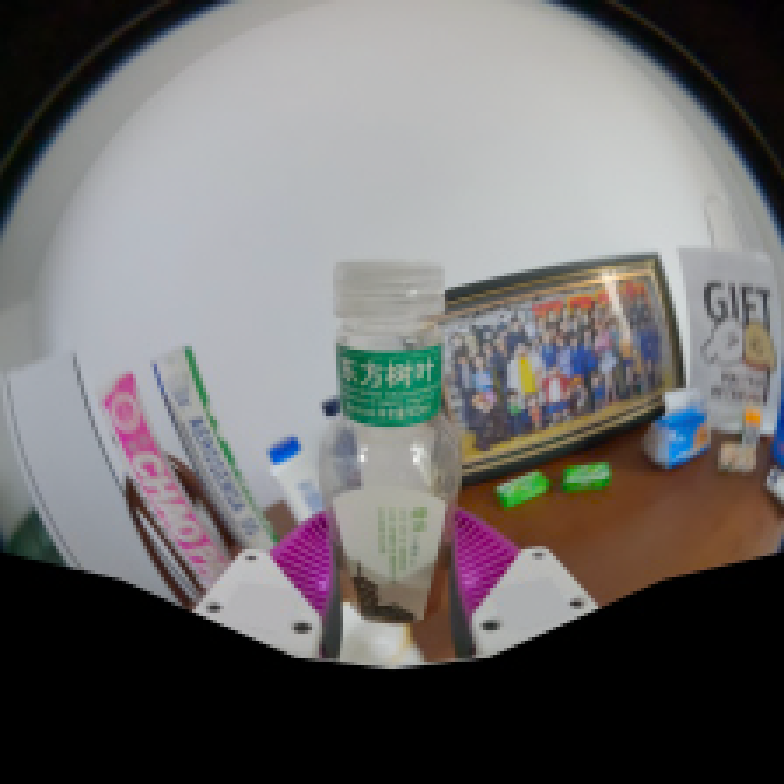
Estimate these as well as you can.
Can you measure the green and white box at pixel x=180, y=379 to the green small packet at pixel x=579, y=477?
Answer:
It comes to 59.6 cm.
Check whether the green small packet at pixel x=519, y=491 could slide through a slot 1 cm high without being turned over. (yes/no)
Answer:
No.
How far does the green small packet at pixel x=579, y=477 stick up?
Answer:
Its top is 2.5 cm up.
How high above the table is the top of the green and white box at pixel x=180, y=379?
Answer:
Its top is 37.5 cm up.
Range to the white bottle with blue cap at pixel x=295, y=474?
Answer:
The white bottle with blue cap at pixel x=295, y=474 sits about 43.0 cm away.
